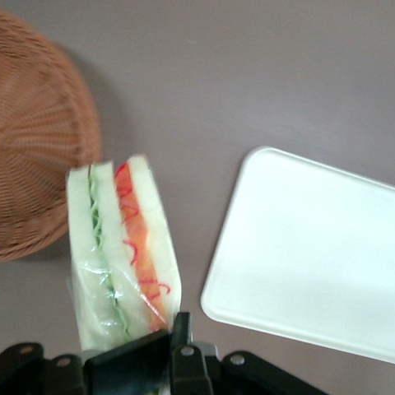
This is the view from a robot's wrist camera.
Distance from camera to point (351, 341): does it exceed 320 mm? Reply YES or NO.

YES.

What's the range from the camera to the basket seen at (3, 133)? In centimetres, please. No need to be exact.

42 cm.

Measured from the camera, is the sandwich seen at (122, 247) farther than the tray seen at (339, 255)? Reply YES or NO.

NO.

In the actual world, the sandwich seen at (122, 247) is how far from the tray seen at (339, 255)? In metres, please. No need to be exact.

0.40 m.

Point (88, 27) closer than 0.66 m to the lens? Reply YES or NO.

YES.

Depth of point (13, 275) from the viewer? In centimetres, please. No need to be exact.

47 cm.

